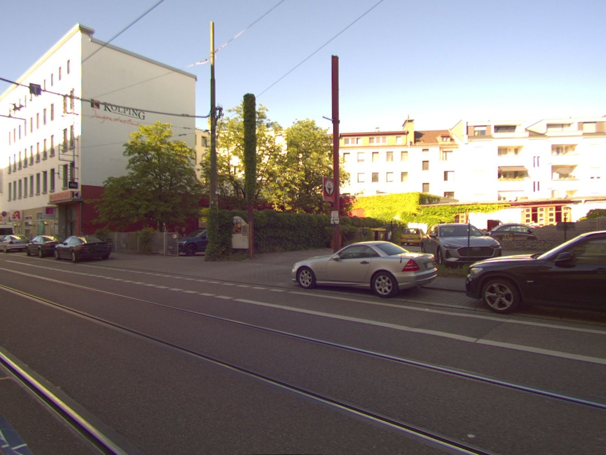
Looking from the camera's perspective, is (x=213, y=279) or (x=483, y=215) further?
(x=483, y=215)

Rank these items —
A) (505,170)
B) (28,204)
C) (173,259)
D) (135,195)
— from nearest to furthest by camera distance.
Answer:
1. (173,259)
2. (135,195)
3. (28,204)
4. (505,170)

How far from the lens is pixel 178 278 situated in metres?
13.4

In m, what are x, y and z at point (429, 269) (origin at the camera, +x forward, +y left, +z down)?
(9.14, -3.01, 0.97)

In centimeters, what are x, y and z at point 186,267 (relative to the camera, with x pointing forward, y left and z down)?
(1649, 514, 174)

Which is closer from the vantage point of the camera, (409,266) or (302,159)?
(409,266)

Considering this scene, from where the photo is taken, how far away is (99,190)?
31.2m

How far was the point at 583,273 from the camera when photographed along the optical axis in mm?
6543

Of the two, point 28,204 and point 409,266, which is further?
point 28,204

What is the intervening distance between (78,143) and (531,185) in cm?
5523

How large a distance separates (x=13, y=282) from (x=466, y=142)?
55.1m

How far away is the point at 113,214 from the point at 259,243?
717 inches

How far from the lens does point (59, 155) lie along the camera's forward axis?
3327 centimetres

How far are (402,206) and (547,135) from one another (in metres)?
29.1

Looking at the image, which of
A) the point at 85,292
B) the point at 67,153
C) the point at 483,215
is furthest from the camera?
the point at 483,215

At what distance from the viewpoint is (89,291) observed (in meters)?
9.76

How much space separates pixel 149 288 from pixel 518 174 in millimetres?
57426

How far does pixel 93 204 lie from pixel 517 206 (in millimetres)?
36060

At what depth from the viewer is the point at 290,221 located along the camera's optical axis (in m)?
22.4

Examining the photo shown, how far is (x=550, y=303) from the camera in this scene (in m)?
6.87

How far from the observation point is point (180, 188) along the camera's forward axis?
31.1 metres

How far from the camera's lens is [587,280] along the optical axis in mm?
6517

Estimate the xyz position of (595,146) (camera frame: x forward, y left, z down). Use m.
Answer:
(53.19, -39.88, -10.76)
